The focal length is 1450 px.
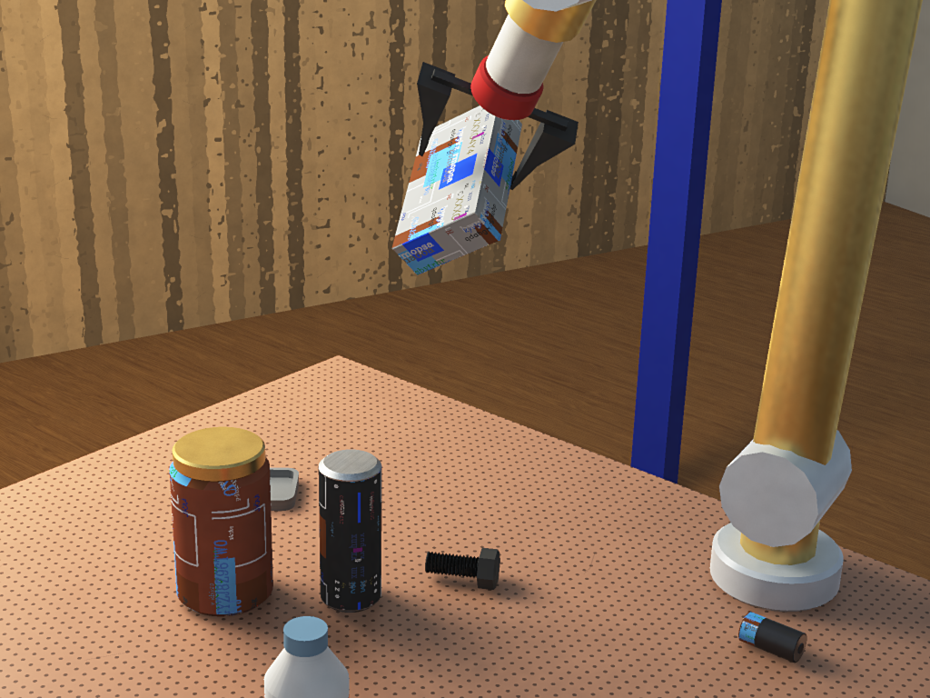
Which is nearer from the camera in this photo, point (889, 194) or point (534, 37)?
point (534, 37)

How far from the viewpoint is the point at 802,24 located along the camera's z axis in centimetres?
476.2

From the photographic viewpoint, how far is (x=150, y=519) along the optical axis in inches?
54.73

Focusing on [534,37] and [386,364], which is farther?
[386,364]

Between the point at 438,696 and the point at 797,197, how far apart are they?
0.490m

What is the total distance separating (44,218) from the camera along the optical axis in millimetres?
3651

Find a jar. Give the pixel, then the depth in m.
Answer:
[222, 521], 1.198 m

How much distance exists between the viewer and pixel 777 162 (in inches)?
193.60

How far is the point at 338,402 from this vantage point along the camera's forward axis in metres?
1.647

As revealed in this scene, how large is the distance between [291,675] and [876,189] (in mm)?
583

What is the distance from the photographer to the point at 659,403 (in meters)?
3.067

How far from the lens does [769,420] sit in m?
1.236

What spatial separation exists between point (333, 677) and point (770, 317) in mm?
3326

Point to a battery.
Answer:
(772, 637)

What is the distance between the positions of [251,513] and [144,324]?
277.9 cm

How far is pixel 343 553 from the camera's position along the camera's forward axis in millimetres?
1224

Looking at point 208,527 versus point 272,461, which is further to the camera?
point 272,461

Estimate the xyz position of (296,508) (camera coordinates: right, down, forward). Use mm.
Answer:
(-164, 155, 1417)

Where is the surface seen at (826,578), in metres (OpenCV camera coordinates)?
(0.315, 0.199, 1.265)
